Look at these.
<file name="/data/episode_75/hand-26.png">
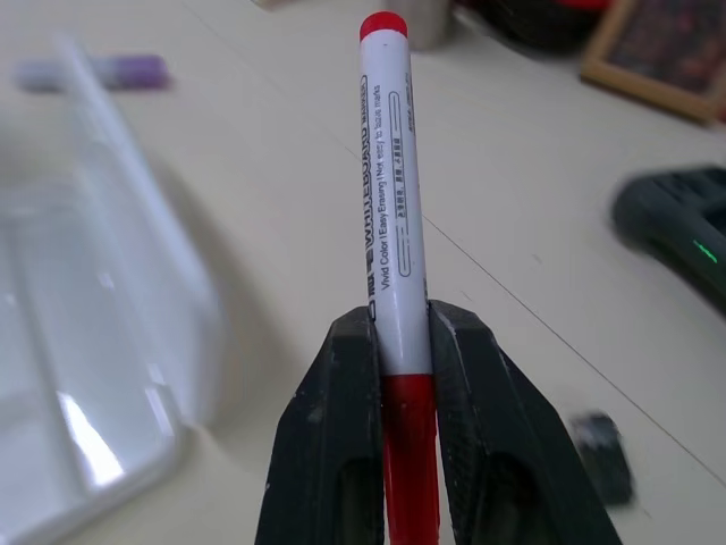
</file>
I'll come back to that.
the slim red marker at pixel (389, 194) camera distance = 9.9 cm.
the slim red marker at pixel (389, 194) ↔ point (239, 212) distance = 21.2 cm.
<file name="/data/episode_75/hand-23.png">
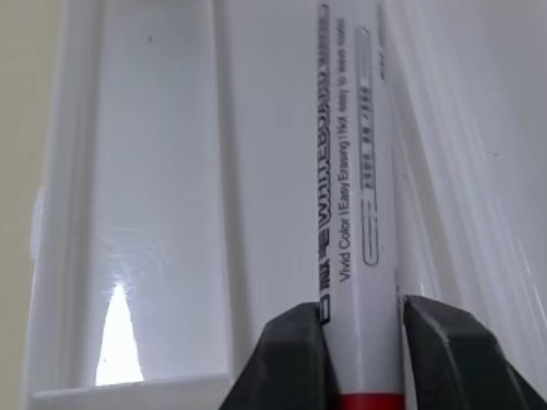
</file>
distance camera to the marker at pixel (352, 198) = 10.0 cm.
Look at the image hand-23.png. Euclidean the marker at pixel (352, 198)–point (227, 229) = 4.6 cm.
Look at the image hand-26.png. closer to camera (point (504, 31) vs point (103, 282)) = Point (103, 282).
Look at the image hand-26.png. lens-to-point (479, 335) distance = 7.6 cm.
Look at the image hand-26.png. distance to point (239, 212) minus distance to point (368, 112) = 18.5 cm.
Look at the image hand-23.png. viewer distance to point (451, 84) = 14.6 cm.
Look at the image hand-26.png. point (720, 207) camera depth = 28.3 cm.
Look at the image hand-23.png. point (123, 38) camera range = 17.0 cm.
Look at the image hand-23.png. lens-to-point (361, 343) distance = 8.8 cm.
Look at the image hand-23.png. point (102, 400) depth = 11.8 cm.
